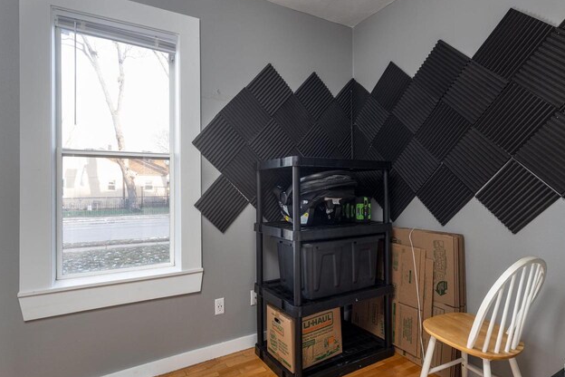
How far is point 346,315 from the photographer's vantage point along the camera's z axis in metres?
2.58

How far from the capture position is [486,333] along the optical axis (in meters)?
1.44

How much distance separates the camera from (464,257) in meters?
1.88

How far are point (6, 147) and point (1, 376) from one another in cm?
116

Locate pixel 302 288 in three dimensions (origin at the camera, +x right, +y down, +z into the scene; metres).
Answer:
(0.12, 0.60, 1.87)

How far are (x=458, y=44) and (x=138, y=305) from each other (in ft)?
8.32

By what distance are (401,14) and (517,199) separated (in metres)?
1.53

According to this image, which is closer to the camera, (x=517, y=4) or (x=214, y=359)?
(x=517, y=4)

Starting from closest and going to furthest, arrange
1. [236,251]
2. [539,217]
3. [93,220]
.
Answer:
[539,217] < [93,220] < [236,251]

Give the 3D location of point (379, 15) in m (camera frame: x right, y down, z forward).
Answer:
(0.78, -1.37, 2.46)

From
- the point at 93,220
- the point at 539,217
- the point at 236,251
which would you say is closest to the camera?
the point at 539,217

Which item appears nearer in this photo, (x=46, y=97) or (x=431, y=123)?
(x=46, y=97)

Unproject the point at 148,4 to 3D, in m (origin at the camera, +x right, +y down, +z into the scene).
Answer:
(-0.82, -1.13, 1.90)

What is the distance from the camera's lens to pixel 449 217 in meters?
1.96

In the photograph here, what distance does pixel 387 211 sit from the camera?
216 centimetres

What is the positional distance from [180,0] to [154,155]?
1.02m

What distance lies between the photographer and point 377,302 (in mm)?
2287

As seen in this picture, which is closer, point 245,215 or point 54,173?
point 54,173

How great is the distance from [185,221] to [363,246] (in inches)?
46.3

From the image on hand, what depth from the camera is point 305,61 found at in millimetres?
2481

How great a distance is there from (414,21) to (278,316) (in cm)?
221

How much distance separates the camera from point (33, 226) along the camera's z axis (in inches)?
64.3

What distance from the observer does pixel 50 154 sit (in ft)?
5.50
